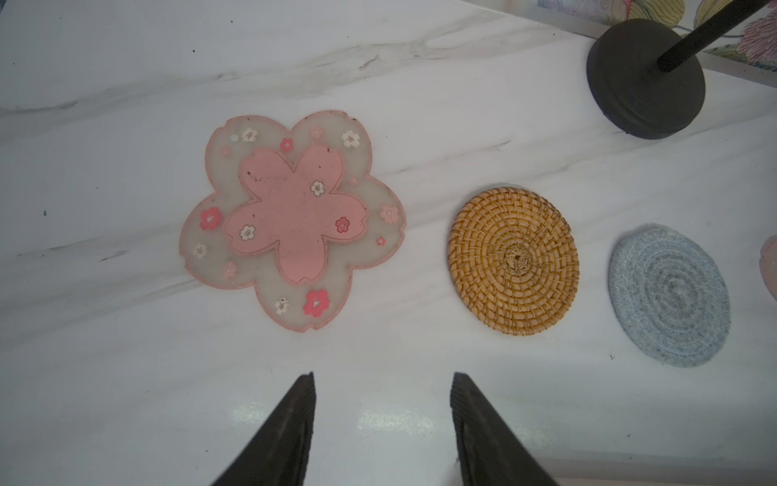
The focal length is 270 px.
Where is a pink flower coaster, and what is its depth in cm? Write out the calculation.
Location: (298, 220)
Opposite edges: (205, 160), (386, 259)
Size in pixels = √((386 - 205)² + (259 - 160)²) = 206 px
Real size ≈ 14.7 cm
Depth = focal length · real size / size in pixels = 270 · 14.7 / 206 = 19.3 cm
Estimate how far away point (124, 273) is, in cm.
17.8
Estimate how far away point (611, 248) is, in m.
0.231
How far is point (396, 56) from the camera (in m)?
0.237
